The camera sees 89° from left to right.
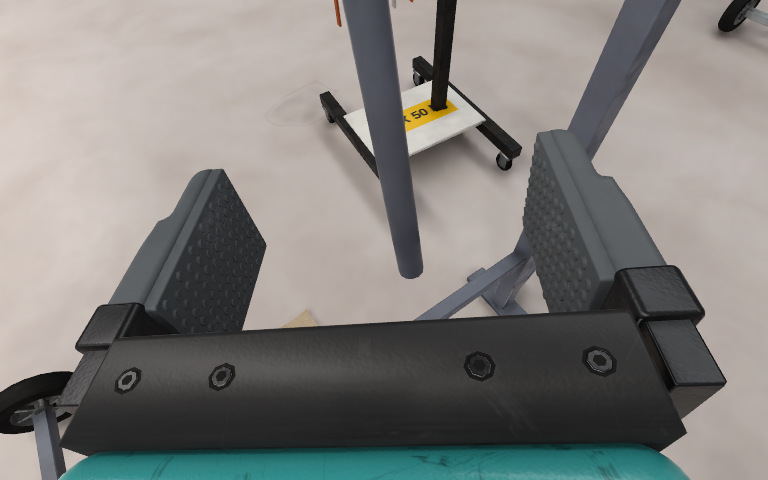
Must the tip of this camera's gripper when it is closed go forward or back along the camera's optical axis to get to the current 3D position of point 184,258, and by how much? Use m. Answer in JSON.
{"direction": "back", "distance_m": 0.030}

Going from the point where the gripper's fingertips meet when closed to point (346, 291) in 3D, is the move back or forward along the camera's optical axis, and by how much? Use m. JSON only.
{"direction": "forward", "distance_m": 0.981}

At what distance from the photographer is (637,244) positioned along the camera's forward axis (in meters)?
0.079

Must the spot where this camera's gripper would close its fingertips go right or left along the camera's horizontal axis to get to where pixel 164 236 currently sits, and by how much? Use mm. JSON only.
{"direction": "left", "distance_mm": 57}

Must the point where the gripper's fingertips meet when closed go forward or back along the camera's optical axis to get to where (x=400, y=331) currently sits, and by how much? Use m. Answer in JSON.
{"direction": "back", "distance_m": 0.063}

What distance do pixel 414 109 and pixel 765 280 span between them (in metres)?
1.132

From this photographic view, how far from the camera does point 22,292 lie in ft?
3.808

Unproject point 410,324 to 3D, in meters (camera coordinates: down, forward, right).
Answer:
(0.015, 0.068, 0.005)

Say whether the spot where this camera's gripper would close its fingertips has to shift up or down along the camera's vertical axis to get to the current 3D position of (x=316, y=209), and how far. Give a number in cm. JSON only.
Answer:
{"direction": "up", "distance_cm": 8.6}

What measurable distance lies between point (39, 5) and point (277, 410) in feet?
10.228

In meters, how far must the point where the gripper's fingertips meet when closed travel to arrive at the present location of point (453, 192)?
1.191

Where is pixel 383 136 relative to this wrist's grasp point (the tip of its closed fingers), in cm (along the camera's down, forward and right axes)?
(-4.1, 7.8, 0.1)

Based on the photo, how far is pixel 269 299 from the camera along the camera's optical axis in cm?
110.9

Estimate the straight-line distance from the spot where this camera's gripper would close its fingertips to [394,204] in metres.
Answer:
0.115

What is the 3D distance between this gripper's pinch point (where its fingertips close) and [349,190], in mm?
1201

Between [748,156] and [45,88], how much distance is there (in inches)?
109.86

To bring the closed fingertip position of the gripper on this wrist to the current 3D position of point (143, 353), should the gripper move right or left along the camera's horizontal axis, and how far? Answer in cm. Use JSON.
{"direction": "left", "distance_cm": 4.4}

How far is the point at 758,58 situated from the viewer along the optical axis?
1598 mm

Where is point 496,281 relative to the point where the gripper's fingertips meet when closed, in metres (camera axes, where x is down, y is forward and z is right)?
(0.100, 0.672, 0.233)

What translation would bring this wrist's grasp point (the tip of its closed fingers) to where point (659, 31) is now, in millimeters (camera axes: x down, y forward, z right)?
(-213, 294, 302)
